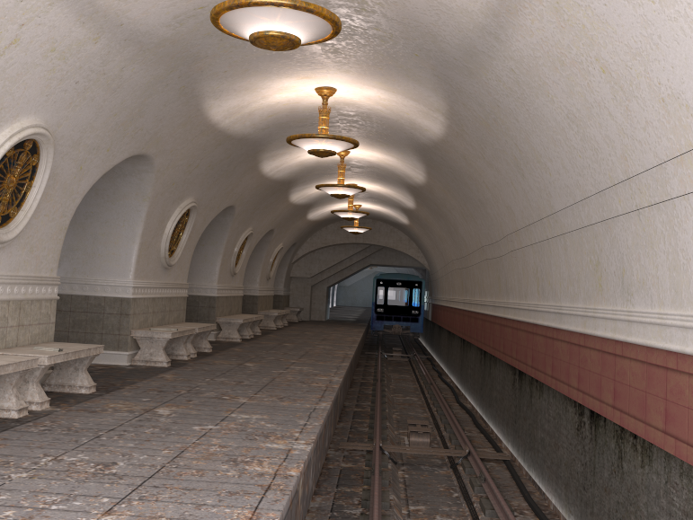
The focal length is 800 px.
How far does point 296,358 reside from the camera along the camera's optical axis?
14.2 metres

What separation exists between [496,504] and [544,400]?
1805mm

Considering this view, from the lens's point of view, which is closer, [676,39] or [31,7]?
[676,39]

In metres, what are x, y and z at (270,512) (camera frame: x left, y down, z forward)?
(0.42, 1.40, 4.47)

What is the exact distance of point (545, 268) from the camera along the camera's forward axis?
9.46 meters

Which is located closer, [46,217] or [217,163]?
[46,217]

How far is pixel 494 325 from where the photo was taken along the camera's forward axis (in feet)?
45.1

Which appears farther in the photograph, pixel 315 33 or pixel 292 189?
pixel 292 189

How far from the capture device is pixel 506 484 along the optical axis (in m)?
9.99

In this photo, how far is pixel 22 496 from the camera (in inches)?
176

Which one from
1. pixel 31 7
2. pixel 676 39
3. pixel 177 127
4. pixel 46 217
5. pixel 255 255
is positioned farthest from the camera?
pixel 255 255

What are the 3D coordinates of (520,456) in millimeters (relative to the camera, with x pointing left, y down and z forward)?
(-2438, 2750, 11309)

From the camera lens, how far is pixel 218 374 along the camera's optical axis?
10991 millimetres

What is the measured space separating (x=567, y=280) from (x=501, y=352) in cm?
470

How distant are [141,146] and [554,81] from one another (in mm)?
5455

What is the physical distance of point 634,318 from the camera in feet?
20.1

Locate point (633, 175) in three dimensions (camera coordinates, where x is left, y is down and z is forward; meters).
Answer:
(-2.07, -0.61, 5.79)

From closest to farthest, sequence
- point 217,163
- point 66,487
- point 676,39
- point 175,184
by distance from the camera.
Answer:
point 676,39, point 66,487, point 175,184, point 217,163

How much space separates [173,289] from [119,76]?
254 inches

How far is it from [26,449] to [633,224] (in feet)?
15.5

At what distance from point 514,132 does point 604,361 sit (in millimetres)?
2637

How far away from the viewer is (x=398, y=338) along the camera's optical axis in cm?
4373

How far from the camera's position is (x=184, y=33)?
309 inches
